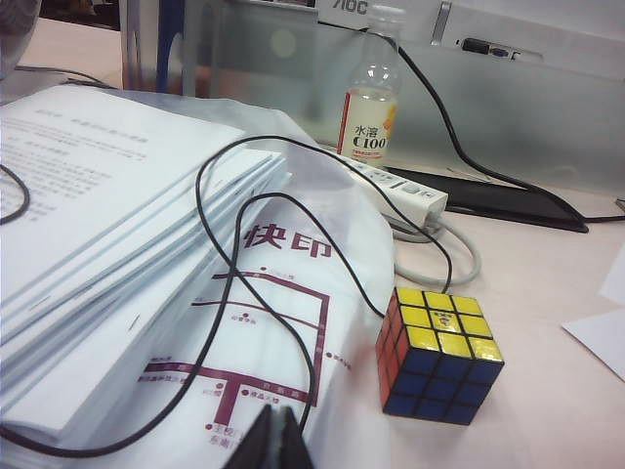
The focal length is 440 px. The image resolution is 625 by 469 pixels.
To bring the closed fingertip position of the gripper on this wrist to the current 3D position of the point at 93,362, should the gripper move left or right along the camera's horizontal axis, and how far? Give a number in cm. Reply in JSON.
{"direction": "left", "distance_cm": 8.9}

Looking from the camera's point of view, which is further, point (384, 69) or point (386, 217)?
point (384, 69)

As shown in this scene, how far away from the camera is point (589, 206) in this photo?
639 mm

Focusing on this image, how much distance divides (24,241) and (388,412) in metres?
0.226

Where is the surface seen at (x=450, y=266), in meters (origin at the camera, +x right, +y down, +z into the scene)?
(0.117, 0.027, 0.400)

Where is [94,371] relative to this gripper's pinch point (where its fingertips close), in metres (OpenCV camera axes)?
(-0.087, 0.020, 0.094)

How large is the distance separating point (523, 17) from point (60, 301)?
76.2 centimetres

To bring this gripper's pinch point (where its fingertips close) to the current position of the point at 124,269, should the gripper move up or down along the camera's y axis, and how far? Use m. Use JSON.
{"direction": "up", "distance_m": 0.021}

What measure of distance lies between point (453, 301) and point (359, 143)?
0.984 ft

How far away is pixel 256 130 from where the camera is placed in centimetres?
46.4

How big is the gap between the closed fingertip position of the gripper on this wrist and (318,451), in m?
0.155

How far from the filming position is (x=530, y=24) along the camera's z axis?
2.303 ft

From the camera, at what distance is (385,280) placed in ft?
1.189

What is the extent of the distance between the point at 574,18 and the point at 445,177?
0.338 metres

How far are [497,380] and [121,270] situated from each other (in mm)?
258

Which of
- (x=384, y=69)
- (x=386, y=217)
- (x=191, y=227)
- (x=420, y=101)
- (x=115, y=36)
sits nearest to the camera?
(x=191, y=227)

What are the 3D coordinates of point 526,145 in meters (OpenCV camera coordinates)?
(0.306, -0.135, 0.662)

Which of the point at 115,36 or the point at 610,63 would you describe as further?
the point at 115,36

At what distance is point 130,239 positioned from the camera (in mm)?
249

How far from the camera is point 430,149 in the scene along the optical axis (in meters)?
0.665

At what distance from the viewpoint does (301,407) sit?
238mm

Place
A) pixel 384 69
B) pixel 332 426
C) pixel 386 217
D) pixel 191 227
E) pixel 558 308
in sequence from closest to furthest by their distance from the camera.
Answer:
pixel 332 426 < pixel 191 227 < pixel 558 308 < pixel 386 217 < pixel 384 69

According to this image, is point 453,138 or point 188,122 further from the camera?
point 453,138

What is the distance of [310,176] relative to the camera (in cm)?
44.3

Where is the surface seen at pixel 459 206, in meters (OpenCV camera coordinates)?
(0.174, -0.037, 0.557)

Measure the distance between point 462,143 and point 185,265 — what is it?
0.517 meters

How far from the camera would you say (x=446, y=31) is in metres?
0.734
